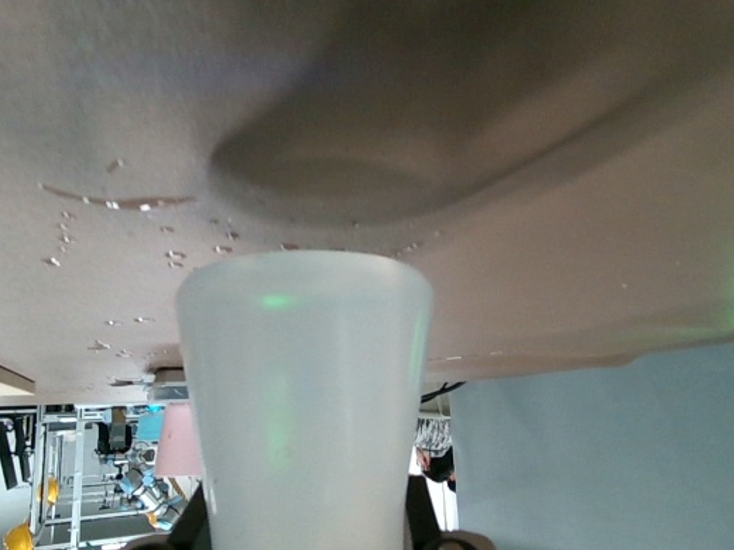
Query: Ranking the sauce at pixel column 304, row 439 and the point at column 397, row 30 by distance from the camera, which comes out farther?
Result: The sauce at pixel column 304, row 439
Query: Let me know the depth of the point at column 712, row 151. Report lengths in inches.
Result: 5.4in
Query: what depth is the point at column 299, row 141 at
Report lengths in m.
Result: 0.121m
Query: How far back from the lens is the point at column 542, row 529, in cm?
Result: 174.2cm
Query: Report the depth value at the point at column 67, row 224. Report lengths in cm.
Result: 16.1cm
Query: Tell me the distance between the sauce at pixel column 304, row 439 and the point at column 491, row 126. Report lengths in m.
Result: 0.079m
